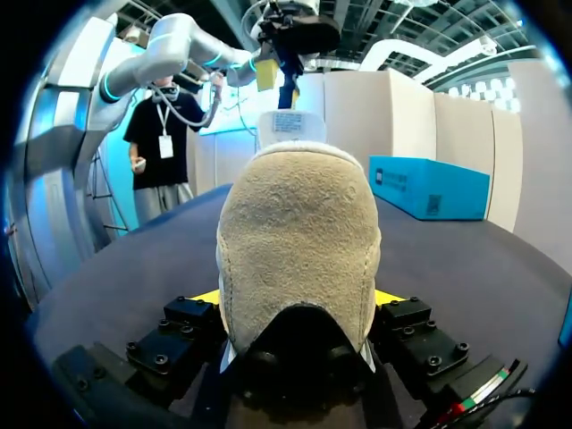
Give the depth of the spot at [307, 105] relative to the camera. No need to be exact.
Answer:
173 centimeters
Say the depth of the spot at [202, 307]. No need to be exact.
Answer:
8 centimeters
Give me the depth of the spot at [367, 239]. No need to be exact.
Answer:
8 centimeters
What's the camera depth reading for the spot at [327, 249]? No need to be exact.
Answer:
7 centimeters
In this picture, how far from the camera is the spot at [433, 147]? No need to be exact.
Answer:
163 centimeters
